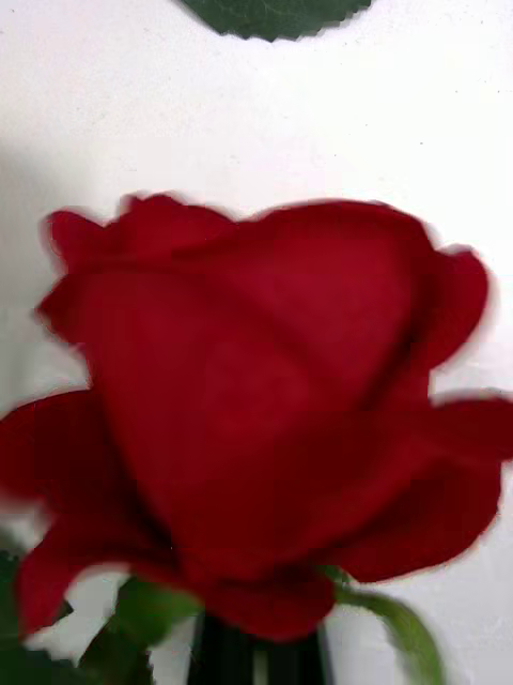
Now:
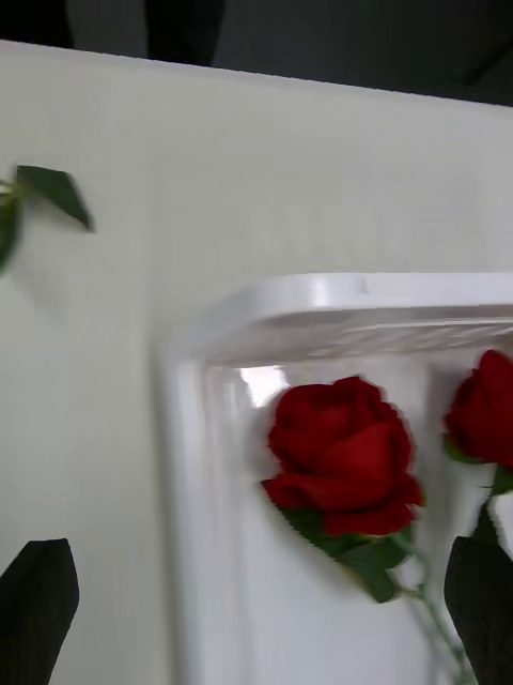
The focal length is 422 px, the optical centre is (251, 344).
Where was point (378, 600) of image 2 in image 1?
out of view
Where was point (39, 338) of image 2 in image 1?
out of view
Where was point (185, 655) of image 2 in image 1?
out of view
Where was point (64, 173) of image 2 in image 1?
out of view
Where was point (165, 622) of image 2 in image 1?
out of view
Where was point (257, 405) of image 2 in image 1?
out of view
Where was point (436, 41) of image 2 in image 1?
out of view
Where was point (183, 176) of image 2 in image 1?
out of view
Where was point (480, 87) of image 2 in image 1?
out of view
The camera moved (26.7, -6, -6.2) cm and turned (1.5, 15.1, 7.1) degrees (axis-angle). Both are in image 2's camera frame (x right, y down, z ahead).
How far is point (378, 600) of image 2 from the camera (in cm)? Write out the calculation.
Match in image 1: out of view, so can't triangulate
Depth: about 23.4 cm
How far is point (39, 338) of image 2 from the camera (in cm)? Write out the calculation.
Match in image 1: out of view, so can't triangulate
Depth: about 23.5 cm
